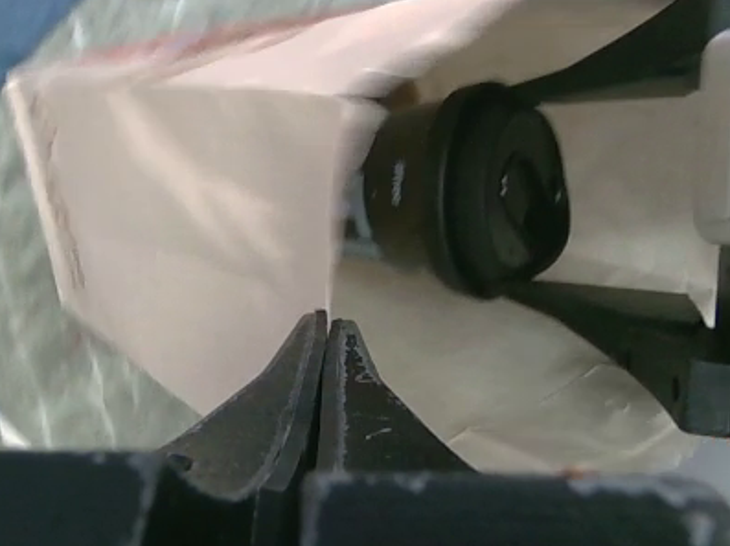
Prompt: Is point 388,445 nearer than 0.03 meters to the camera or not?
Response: no

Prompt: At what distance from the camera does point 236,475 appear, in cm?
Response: The camera is 7.2 centimeters from point 236,475.

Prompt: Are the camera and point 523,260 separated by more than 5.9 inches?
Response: yes

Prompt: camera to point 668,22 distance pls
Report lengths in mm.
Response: That's 202 millimeters.

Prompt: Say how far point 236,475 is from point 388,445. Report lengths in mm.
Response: approx 19 millimeters

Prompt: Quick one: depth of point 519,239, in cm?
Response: Maybe 28.7 centimeters.

